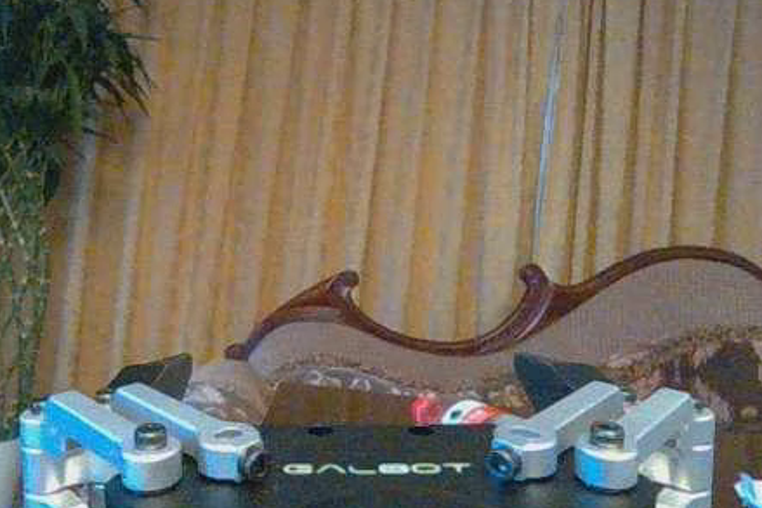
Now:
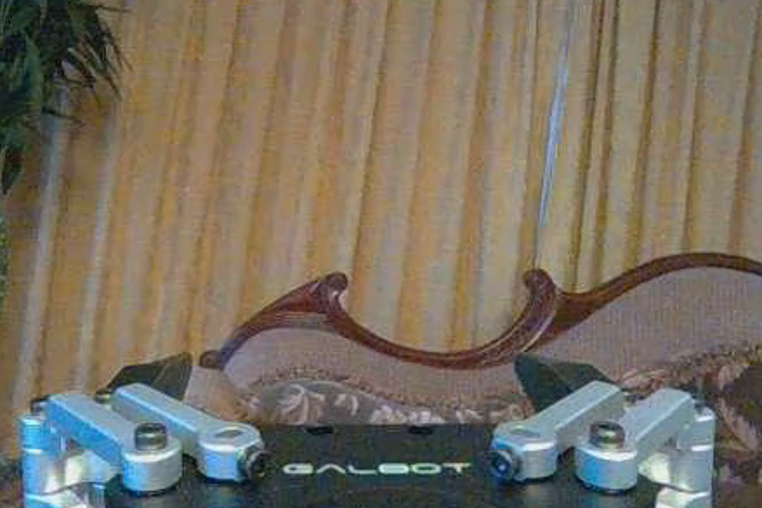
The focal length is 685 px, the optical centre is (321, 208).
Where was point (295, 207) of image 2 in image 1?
[309, 212]
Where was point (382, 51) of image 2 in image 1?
[386, 66]
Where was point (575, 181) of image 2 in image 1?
[568, 182]
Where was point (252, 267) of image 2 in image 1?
[270, 269]
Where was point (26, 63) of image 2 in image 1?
[66, 87]
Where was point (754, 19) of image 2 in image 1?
[732, 28]
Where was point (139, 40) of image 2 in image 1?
[163, 63]
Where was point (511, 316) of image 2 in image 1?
[508, 307]
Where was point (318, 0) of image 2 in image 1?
[326, 21]
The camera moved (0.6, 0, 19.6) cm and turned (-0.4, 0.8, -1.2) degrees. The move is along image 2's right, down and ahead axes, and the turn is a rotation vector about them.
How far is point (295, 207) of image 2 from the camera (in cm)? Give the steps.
Same point in image 1: (309, 212)
Lens distortion: small
With the camera's turn undone = (309, 212) rotated by (0.4, -0.8, 1.2) degrees = (299, 207)
Shift in x = 299 - 295 = 4 px, too small to triangulate
Estimated depth ≈ 237.8 cm
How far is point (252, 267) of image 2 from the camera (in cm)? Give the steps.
Same point in image 1: (270, 269)
Lens distortion: small
With the camera's turn undone = (270, 269) rotated by (0.4, -0.8, 1.2) degrees = (259, 263)
Shift in x = 259 - 252 = 7 px, too small to triangulate
Estimated depth ≈ 239.2 cm
